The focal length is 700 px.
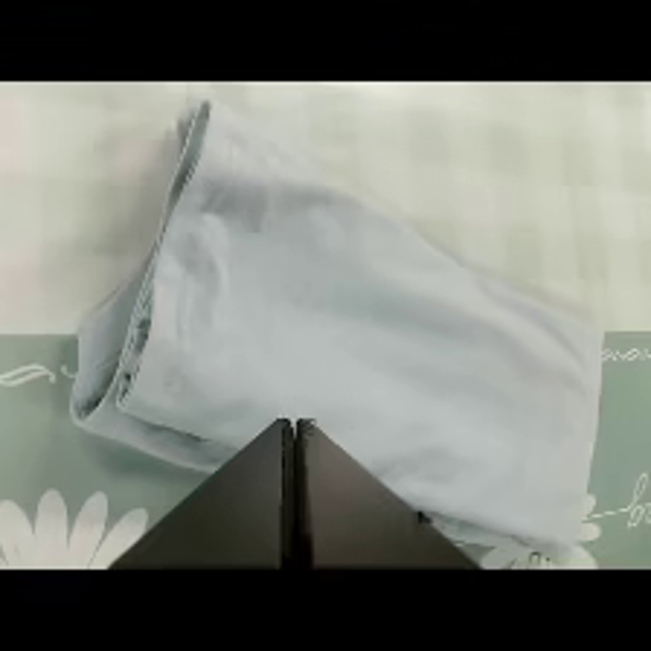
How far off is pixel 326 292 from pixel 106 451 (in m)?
0.156

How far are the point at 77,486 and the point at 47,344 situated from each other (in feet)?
0.221

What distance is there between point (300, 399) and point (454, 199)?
0.188 m

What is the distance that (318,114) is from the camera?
0.428m

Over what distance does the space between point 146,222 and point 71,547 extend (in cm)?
16.3

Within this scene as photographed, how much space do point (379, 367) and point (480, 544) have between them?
13.1 cm

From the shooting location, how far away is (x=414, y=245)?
45.1cm

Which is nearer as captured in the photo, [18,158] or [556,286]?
[18,158]

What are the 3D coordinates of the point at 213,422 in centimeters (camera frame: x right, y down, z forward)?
(-4.6, 4.4, 36.0)

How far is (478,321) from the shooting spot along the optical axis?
1.540 feet

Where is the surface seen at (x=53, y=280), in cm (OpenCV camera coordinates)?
(-11.9, -2.7, 33.2)

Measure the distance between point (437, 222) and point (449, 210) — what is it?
15 millimetres

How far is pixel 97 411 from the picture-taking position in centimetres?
33.1

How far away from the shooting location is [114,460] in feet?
1.088

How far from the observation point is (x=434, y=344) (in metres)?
0.446

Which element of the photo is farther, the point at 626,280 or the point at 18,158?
the point at 626,280

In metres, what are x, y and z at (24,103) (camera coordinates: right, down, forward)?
(-0.135, -0.114, 0.339)

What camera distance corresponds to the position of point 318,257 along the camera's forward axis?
16.21 inches

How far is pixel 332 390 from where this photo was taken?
0.401 meters

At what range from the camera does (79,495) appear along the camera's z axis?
321mm
